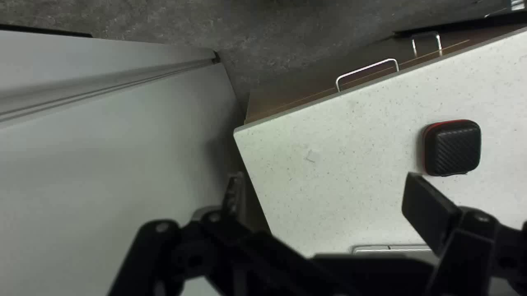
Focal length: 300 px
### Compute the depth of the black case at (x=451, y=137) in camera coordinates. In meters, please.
0.398 m

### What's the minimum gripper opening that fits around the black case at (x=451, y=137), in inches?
2.9 in

